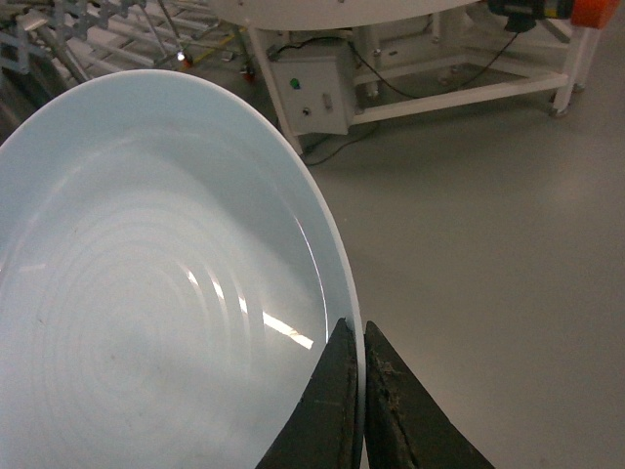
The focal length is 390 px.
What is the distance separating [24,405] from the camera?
0.140 metres

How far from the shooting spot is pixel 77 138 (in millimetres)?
144

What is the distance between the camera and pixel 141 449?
0.412 feet

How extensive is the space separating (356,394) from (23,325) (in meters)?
0.134

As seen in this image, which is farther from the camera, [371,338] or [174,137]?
[174,137]

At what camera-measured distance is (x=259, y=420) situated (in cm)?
10.5

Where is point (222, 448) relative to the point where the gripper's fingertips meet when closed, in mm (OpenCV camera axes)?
(-36, 34, 9)

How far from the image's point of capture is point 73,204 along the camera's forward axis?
150 millimetres

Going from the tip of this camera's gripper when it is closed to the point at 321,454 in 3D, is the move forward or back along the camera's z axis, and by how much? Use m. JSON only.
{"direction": "back", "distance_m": 0.041}

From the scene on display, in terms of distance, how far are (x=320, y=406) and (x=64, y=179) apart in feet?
0.455

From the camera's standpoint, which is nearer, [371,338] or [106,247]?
[371,338]

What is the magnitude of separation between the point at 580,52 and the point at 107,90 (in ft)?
5.600

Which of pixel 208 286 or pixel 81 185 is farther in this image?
pixel 81 185

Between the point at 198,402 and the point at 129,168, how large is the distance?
86 millimetres

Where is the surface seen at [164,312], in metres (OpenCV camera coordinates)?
(-0.052, 0.023, 0.131)

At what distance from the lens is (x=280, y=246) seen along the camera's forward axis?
0.378 feet

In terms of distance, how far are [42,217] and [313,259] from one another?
118 mm

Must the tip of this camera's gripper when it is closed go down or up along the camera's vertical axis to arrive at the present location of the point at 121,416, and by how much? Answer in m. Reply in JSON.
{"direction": "down", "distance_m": 0.035}

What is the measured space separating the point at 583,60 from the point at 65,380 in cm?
190.8

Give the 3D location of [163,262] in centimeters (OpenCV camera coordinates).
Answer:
(-5.4, 0.6, 13.5)

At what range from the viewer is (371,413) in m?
0.082

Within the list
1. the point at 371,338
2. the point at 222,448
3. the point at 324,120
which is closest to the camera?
the point at 371,338

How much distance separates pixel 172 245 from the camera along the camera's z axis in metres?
0.135

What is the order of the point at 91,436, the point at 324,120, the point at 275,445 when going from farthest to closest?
the point at 324,120
the point at 91,436
the point at 275,445

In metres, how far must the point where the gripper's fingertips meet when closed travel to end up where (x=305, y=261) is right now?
0.023

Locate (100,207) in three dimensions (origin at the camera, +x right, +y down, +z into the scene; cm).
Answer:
(-8.3, -1.4, 14.8)

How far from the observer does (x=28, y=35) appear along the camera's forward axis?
148.2 cm
